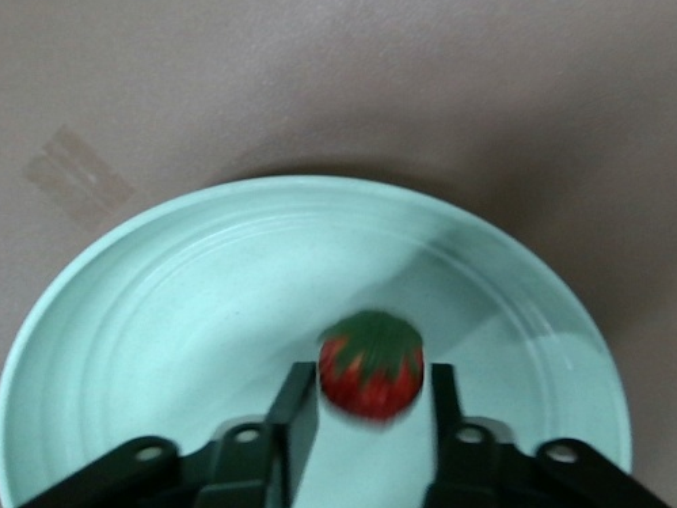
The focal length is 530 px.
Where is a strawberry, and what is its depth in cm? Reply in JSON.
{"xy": [372, 367], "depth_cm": 14.4}
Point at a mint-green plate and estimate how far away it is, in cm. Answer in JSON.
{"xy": [144, 311], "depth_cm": 16.9}
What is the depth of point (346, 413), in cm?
14.5
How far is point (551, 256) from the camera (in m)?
0.174
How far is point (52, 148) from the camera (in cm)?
16.5
